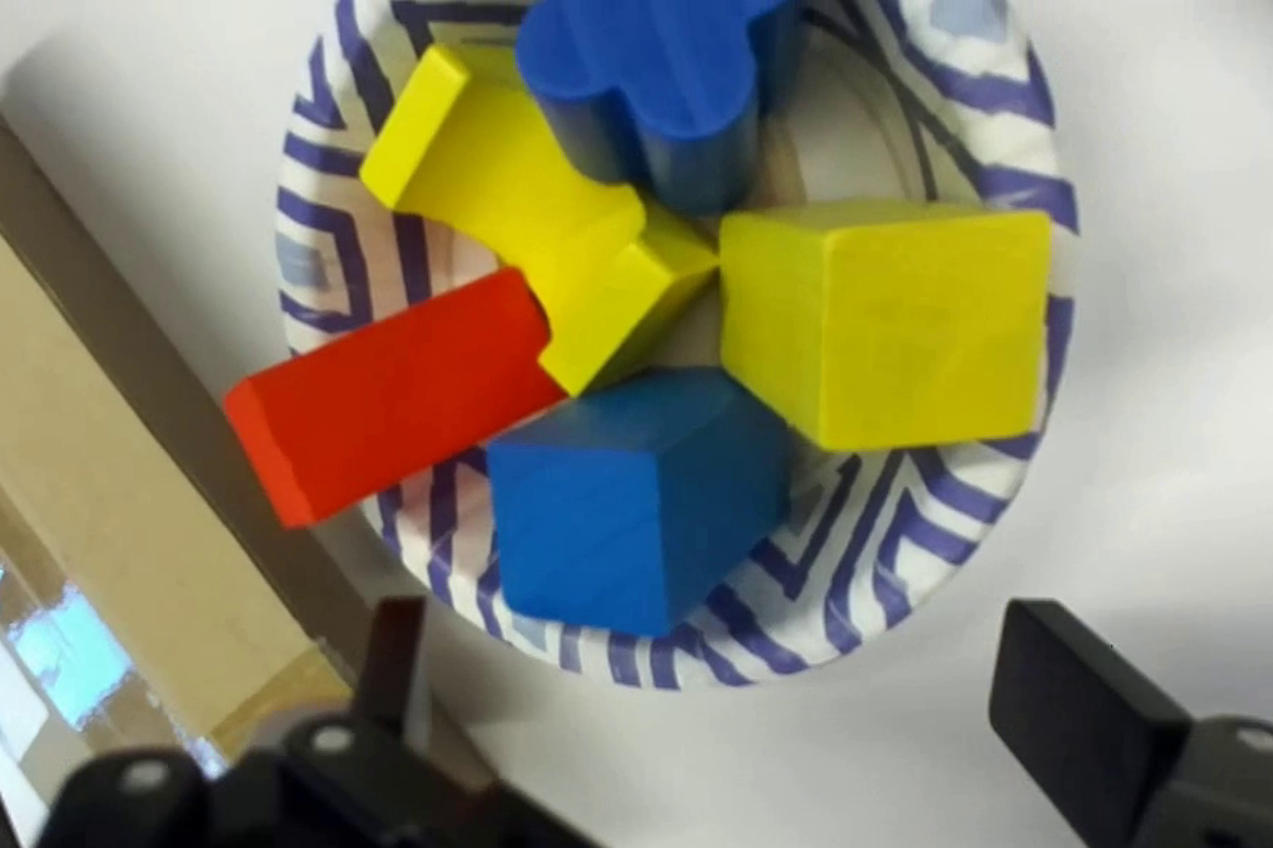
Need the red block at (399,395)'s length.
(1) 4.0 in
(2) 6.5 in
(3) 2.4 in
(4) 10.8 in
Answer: (3) 2.4 in
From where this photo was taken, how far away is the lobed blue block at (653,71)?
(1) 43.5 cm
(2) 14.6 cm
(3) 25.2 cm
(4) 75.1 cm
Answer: (2) 14.6 cm
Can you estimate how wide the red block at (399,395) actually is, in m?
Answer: 0.028 m.
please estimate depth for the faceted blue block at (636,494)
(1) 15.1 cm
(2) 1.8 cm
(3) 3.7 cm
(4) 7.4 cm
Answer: (1) 15.1 cm
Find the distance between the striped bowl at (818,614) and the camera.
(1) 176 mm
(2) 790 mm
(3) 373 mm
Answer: (1) 176 mm
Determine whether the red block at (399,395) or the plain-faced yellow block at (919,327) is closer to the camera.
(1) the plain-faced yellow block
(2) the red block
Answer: (1) the plain-faced yellow block
